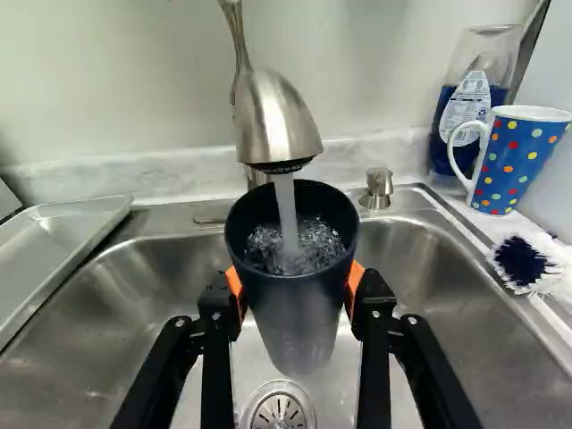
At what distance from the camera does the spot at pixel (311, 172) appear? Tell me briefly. The distance from the camera to the spot at pixel (311, 172) is 16.9 inches.
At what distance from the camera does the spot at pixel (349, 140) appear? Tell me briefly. The distance from the camera to the spot at pixel (349, 140) is 15.9 inches.
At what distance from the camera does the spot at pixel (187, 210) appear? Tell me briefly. The distance from the camera to the spot at pixel (187, 210) is 16.0 inches.
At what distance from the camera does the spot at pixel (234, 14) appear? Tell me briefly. The distance from the camera to the spot at pixel (234, 14) is 8.5 inches.
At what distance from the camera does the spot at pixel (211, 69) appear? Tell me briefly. The distance from the camera to the spot at pixel (211, 69) is 13.7 inches.
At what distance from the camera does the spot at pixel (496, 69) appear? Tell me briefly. The distance from the camera to the spot at pixel (496, 69) is 12.0 inches.
